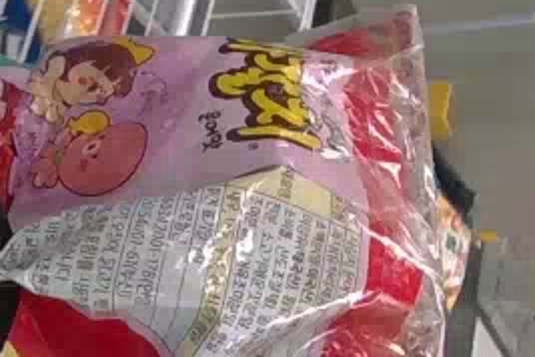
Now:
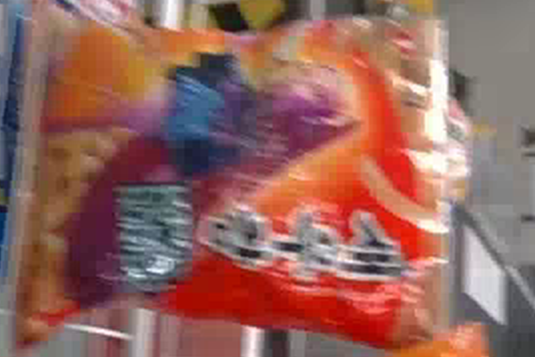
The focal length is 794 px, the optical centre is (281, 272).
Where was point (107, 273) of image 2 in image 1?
out of view
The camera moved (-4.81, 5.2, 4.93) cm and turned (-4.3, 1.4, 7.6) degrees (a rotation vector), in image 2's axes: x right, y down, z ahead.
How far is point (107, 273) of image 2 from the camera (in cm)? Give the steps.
In image 1: out of view, so can't triangulate
Depth by eye ≈ 34.1 cm
